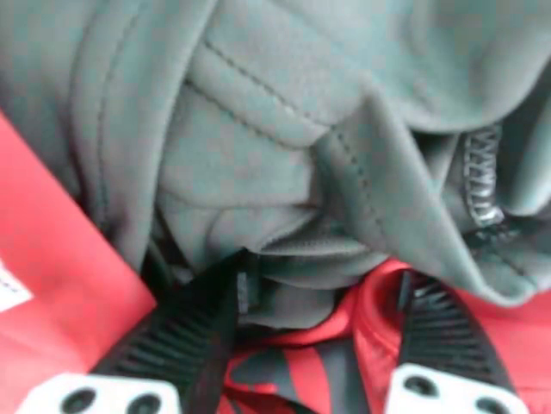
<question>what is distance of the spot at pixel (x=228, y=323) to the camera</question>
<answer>110 millimeters</answer>
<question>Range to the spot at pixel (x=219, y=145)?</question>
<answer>93 millimeters</answer>
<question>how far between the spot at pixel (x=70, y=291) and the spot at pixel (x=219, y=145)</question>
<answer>51 millimeters</answer>
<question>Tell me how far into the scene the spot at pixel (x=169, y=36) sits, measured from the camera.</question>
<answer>76 millimeters</answer>
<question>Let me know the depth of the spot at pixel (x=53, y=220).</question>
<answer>84 millimeters</answer>
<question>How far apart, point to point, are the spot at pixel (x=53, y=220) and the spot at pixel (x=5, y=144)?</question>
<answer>18 millimeters</answer>
